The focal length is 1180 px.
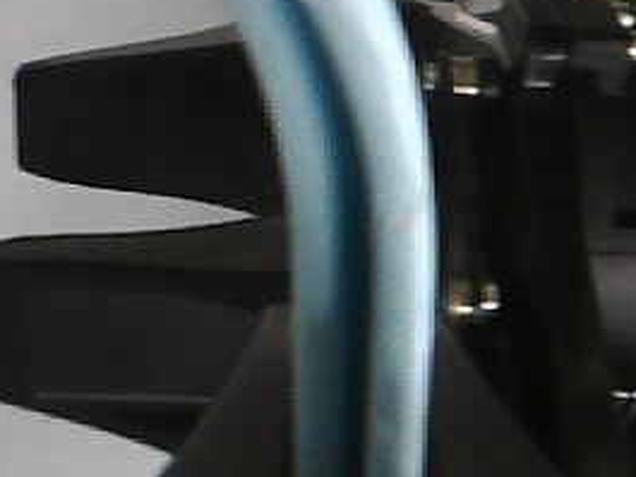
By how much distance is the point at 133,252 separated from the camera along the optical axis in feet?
0.60

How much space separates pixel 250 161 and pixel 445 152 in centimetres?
6.0

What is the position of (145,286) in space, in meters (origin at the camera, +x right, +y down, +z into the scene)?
(-0.026, 0.007, 0.181)

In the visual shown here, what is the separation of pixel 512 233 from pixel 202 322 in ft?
0.16

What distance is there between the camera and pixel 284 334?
0.343ft

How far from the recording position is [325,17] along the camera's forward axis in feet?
0.28

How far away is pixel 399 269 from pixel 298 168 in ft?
0.04

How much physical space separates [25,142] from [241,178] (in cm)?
4.4

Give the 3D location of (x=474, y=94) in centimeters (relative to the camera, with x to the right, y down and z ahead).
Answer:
(2.7, -2.4, 19.9)

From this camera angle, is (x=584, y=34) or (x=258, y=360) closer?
(x=258, y=360)

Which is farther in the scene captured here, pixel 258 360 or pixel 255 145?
pixel 255 145

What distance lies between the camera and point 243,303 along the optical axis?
179 millimetres

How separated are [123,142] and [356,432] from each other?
15.7 cm

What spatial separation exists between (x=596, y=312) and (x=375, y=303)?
92mm

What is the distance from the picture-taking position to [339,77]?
8.6cm

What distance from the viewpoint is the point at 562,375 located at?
16.5 centimetres

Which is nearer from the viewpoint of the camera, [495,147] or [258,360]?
[258,360]

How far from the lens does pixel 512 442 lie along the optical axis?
0.09 m

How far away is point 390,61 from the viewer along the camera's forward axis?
0.09m

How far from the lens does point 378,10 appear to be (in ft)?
0.28

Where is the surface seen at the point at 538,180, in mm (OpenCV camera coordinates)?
(35, -9, 187)
